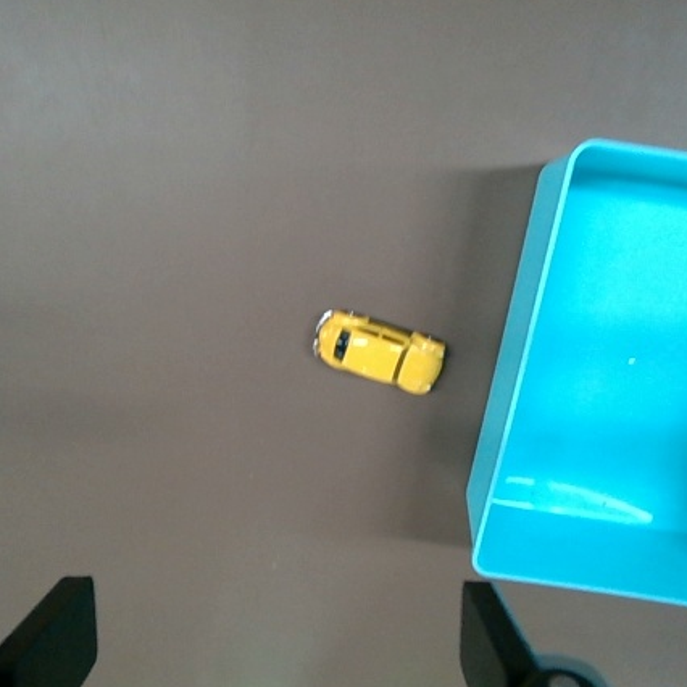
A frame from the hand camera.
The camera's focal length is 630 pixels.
If an object at the centre and the bin located at x=505, y=413 were listed from right to left, would the bin located at x=505, y=413 be listed after or before the centre object?

before

Starting from the middle of the photo, should the arm slide left or right to touch the bin located at x=505, y=413?

right

If the gripper must move toward the car, should it shift left or right in this view?

right

